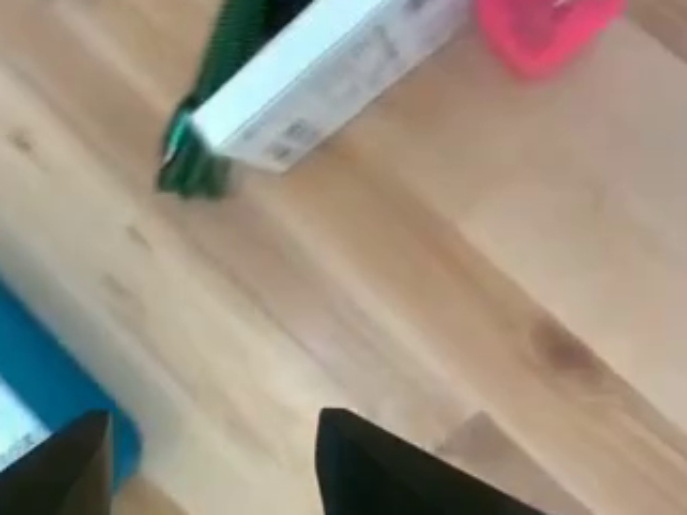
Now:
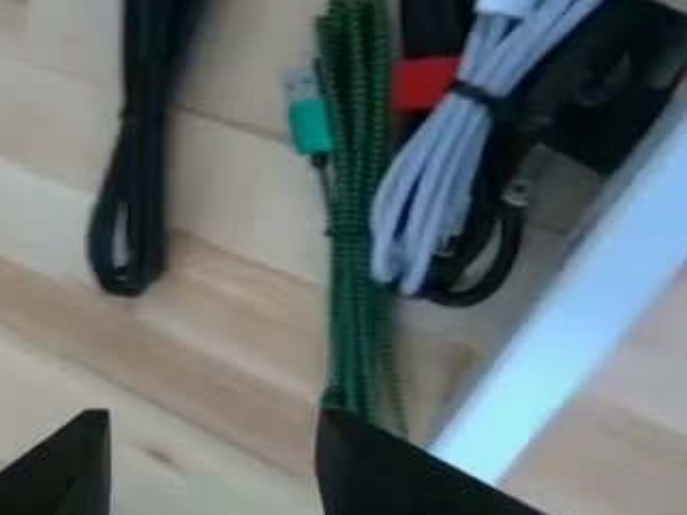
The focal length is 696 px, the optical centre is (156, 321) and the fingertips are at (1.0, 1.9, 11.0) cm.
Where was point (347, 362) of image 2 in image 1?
[211, 71]
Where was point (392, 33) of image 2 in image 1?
out of view
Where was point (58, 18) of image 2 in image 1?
out of view
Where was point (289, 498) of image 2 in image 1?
[113, 202]
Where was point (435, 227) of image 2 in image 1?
out of view
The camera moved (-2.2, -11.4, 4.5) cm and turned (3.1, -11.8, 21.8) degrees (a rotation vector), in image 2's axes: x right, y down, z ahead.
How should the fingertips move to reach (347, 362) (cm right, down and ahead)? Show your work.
Match in image 1: (211, 71)
Lens distortion: small
Corrected for the turn = (211, 71) rotated by (-3.1, 11.8, -21.8) degrees = (262, 77)
Disparity in y = 77 − 362 = -285 px
Pixels from centre = 77 − 321 = -244 px
Depth = (focal length × move down − pixels from centre × move ahead) ÷ disparity = (696 × (-11.4) − (-244) × 4.5) ÷ (-285) = (-7934.4 − (-1098)) ÷ (-285) = -6836.4 ÷ (-285) = 24.0 cm
Right of the camera = (x − centre x) × depth ÷ focal length = (347 − 156) × 24.0 ÷ 696 = 6.6 cm
Down from the camera = (y − centre y) × depth ÷ focal length = (362 − 321) × 24.0 ÷ 696 = 1.4 cm
Offset = (right, down, depth) − fingertips = (6.6, 1.4, 24.0) − (1.0, 1.9, 11.0) = (5.6, -0.5, 13.0) cm
Between the fingers? no
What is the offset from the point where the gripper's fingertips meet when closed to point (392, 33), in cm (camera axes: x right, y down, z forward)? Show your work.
Match in image 1: out of view, so can't triangulate
Estimated depth ≈ 21.4 cm
Right of the camera ≈ 7.3 cm
Down from the camera ≈ -9.0 cm
Offset = (right, down, depth) − fingertips = (7.3, -9.0, 21.4) − (1.0, 1.9, 11.0) = (6.3, -10.9, 10.4) cm
Between the fingers? no
